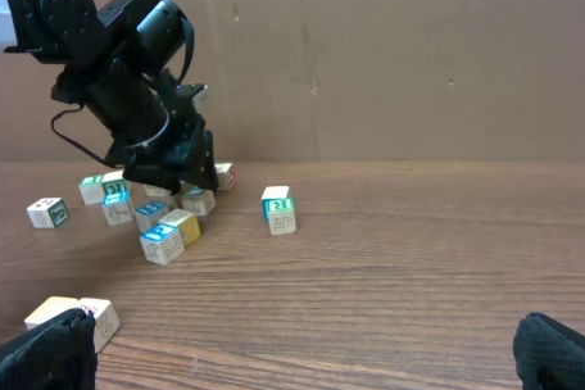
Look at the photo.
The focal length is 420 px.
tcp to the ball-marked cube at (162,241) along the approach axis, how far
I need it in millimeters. 292 mm.
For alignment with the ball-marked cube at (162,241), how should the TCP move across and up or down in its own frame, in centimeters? 16.2 cm to the left, then 16.5 cm down.
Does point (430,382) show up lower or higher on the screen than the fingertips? Lower.
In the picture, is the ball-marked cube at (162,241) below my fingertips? No.
